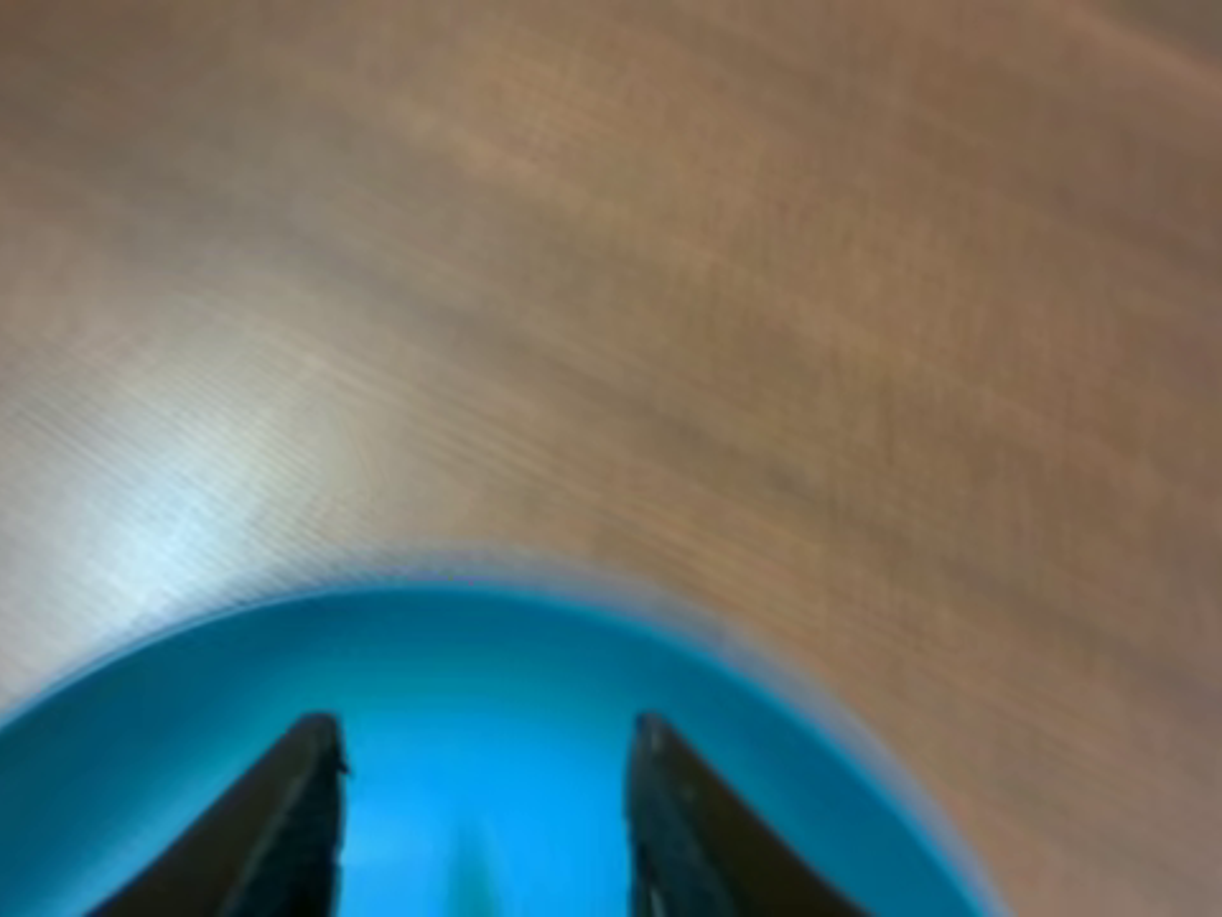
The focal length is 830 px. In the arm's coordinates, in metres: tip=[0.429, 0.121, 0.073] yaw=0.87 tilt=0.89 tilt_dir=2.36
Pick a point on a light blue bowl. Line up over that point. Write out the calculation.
Light blue bowl: pixel (484, 676)
Where the gripper would land: (444, 792)
Error right in the picture ≈ 0.008 m
Error up in the picture ≈ 0.022 m
Picture right, in the arm's axes = (cos(yaw), sin(yaw)) = (cos(0.87), sin(0.87)) = (0.645, 0.764)
Picture up, in the arm's axes = (-sin(yaw), cos(yaw)) = (-0.764, 0.645)
Move = error right × picture right + error up × picture up = 0.008 × (0.645, 0.764) + 0.022 × (-0.764, 0.645) = (-0.012, 0.020) m
Target = tip + move = (0.429, 0.121) + (-0.012, 0.020) = (0.417, 0.141) m
Distance to move = √((-0.012)² + 0.020²) = 0.023 m
Already lined up (within 0.02 m)? 0.023 ≥ 0.02, so no
